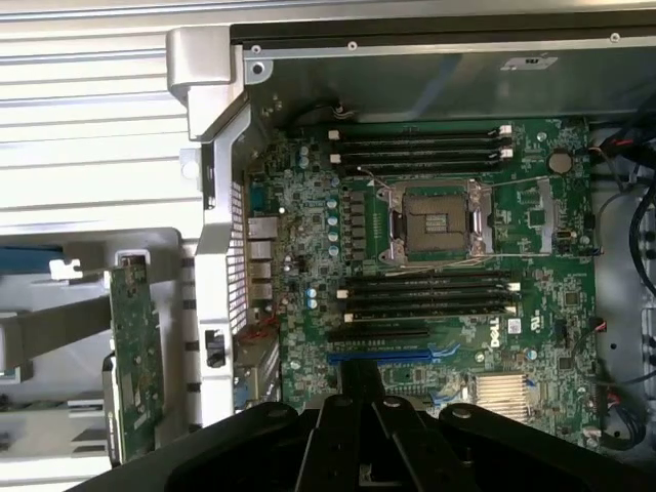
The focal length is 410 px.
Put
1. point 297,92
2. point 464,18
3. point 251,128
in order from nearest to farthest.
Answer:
point 464,18 < point 251,128 < point 297,92

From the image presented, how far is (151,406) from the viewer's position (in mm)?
337

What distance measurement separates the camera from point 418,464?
7.6 centimetres

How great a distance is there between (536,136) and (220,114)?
28.2cm

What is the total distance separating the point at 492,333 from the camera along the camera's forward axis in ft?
1.169

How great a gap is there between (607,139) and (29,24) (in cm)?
54.1

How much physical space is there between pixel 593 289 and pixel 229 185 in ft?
1.081

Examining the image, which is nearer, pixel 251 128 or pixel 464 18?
pixel 464 18

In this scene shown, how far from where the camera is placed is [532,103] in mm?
321

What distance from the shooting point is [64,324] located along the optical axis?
0.298 metres

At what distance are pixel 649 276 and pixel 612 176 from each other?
9.6 cm

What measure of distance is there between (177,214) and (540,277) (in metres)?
0.335

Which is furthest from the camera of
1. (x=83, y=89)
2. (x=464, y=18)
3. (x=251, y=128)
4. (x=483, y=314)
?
(x=83, y=89)

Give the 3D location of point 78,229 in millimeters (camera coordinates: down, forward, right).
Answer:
(-21, 380, -236)

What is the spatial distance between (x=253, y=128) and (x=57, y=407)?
1.015ft

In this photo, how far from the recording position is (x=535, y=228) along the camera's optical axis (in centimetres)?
35.5

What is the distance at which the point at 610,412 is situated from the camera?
14.12 inches

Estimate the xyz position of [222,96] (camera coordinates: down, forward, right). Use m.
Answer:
(-0.080, 0.209, -0.054)

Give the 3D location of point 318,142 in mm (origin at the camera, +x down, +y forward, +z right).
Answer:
(-95, 355, -8)

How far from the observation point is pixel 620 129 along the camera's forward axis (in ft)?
1.149

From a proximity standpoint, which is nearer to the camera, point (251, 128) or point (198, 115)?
point (198, 115)

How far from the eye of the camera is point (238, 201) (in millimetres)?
309

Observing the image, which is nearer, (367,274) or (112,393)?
(112,393)
